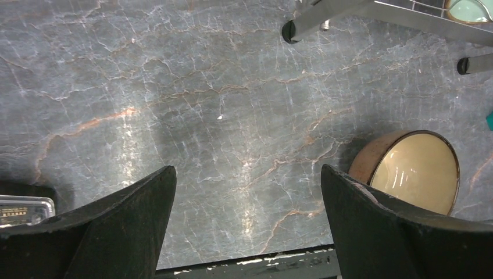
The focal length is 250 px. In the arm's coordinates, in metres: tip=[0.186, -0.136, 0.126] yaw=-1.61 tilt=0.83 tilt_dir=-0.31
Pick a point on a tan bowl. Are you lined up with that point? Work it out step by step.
Tan bowl: pixel (404, 165)
Where the gripper would land if lowered straight down: (216, 148)
Offset right in the image ~ 0.229 m
Offset up in the image ~ -0.028 m
Image right, in the arm's axes = (cos(yaw), sin(yaw)) = (cos(-1.61), sin(-1.61)) = (-0.039, -0.999)
Image up, in the arm's axes = (-sin(yaw), cos(yaw)) = (0.999, -0.039)
Move = offset right * image right + offset up * image up = 0.229 * (-0.039, -0.999) + (-0.028) * (0.999, -0.039) = (-0.037, -0.228) m
New position = tip + move = (0.186, -0.136) + (-0.037, -0.228) = (0.149, -0.364) m
Distance to move = sqrt((-0.037)**2 + (-0.228)**2) = 0.231 m
Lined up (within 0.02 m)? 0.231 >= 0.02, so no
